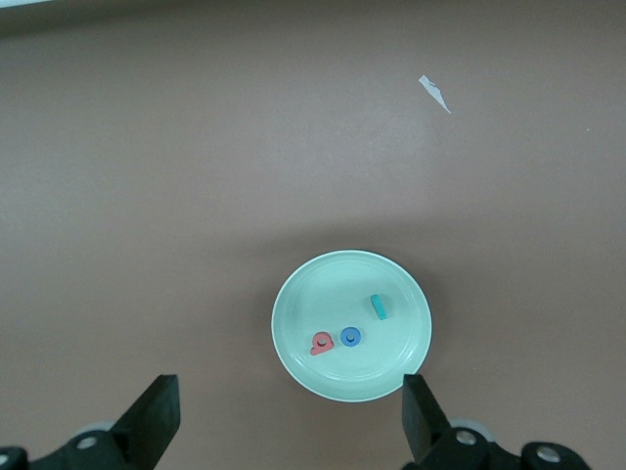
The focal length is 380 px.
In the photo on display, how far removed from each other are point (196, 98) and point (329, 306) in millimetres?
310

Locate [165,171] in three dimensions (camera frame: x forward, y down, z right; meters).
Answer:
(0.485, -0.086, -0.193)

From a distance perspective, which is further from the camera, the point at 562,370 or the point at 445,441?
the point at 562,370

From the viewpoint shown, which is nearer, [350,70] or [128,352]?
[350,70]

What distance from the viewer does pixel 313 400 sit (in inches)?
20.34

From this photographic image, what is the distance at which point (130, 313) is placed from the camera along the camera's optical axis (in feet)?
1.703

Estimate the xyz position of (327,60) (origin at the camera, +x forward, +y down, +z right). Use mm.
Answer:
(449, -213, 13)

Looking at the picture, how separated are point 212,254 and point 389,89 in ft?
0.988

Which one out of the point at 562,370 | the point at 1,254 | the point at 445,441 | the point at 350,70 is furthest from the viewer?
the point at 1,254

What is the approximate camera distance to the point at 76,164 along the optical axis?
19.43 inches

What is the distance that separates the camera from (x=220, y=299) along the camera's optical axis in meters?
0.505

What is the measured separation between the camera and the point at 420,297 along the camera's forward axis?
18.01 inches

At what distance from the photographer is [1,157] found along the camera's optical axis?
500 mm

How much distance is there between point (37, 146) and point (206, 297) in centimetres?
29.7

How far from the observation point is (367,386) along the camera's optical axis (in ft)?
1.616

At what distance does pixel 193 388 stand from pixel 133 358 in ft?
0.307

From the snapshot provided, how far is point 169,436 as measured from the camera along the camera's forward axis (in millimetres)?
142

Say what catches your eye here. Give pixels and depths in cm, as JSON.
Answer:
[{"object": "green plate", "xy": [293, 295], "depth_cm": 48.4}]
